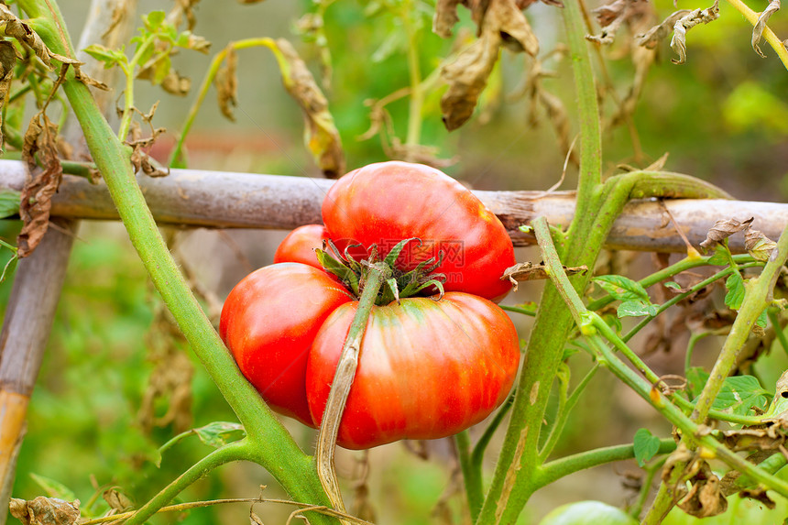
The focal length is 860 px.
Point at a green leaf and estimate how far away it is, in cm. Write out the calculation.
Position in the image: (741, 396)
Edges: (714, 400), (768, 392)
Apparent span = √((768 − 714)² + (400 − 392)²) = 55 px
Actual span ≈ 1.9 cm
Depth = focal length × actual span / apparent span = 860 × 1.9 / 55 = 29.7 cm
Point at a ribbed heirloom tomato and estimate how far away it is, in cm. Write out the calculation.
Position in the image: (401, 335)
Edges: (253, 382), (508, 239)
Apparent span = √((508 − 253)² + (382 − 239)²) = 292 px
Actual span ≈ 10.5 cm
Depth = focal length × actual span / apparent span = 860 × 10.5 / 292 = 30.9 cm
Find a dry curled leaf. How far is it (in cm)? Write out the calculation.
Position in the image: (38, 182)
Edges: (29, 254), (46, 114)
Apparent span = √((46 − 29)² + (254 − 114)²) = 141 px
Actual span ≈ 6.0 cm
Depth = focal length × actual span / apparent span = 860 × 6.0 / 141 = 36.6 cm
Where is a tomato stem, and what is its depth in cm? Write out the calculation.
Position in the image: (344, 384)
Edges: (333, 507), (374, 263)
Apparent span = √((374 − 333)² + (507 − 263)²) = 247 px
Actual span ≈ 8.2 cm
Depth = focal length × actual span / apparent span = 860 × 8.2 / 247 = 28.6 cm
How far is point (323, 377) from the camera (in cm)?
29.4
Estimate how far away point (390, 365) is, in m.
0.287
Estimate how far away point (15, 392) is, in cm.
39.4
